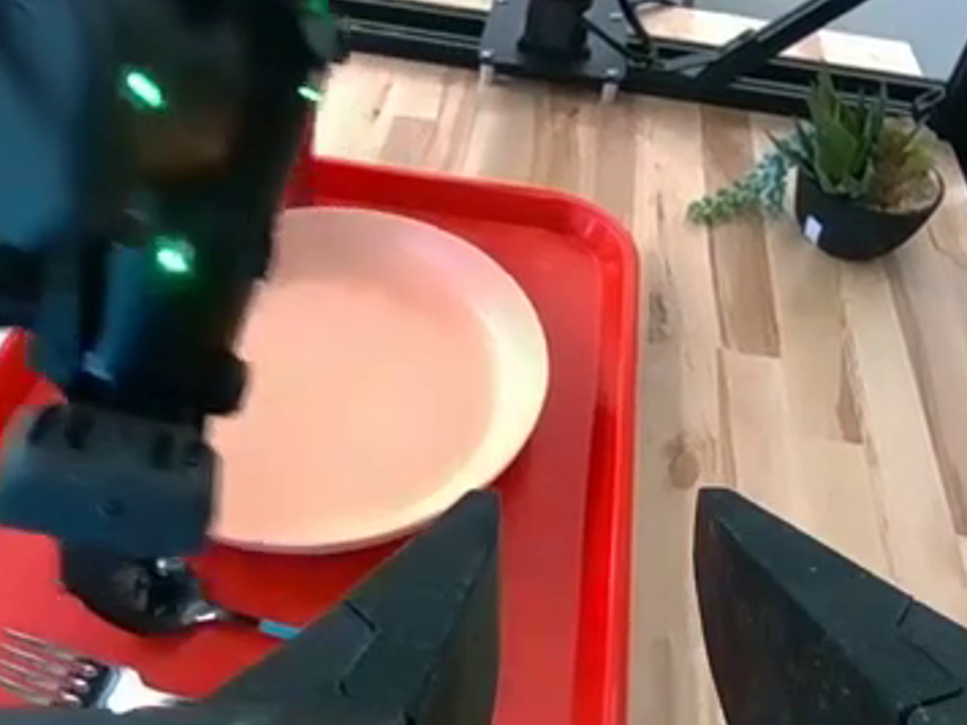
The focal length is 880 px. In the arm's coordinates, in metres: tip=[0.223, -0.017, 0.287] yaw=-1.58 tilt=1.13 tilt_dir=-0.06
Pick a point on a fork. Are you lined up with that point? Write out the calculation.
Fork: pixel (50, 674)
Going straight down, the gripper lands: below the picture
Error right in the picture ≈ -0.193 m
Error up in the picture ≈ 0.111 m
Picture right, in the arm's axes = (cos(yaw), sin(yaw)) = (cos(-1.58), sin(-1.58)) = (-0.009, -1.000)
Picture up, in the arm's axes = (-sin(yaw), cos(yaw)) = (1.000, -0.009)
Move = error right · picture right + error up · picture up = -0.193 · (-0.009, -1.000) + 0.111 · (1.000, -0.009) = (0.113, 0.192) m
Target = tip + move = (0.223, -0.017) + (0.113, 0.192) = (0.336, 0.175) m
Length of the move = √(0.113² + 0.192²) = 0.223 m
Lined up (within 0.02 m)? 0.223 ≥ 0.02, so no
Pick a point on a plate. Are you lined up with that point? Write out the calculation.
Plate: pixel (395, 346)
Going straight down, the gripper lands: below the picture
Error right in the picture ≈ -0.064 m
Error up in the picture ≈ 0.322 m
Picture right, in the arm's axes = (cos(yaw), sin(yaw)) = (cos(-1.58), sin(-1.58)) = (-0.009, -1.000)
Picture up, in the arm's axes = (-sin(yaw), cos(yaw)) = (1.000, -0.009)
Move = error right · picture right + error up · picture up = -0.064 · (-0.009, -1.000) + 0.322 · (1.000, -0.009) = (0.323, 0.061) m
Target = tip + move = (0.223, -0.017) + (0.323, 0.061) = (0.546, 0.044) m
Length of the move = √(0.323² + 0.061²) = 0.329 m
Lined up (within 0.02 m)? 0.329 ≥ 0.02, so no
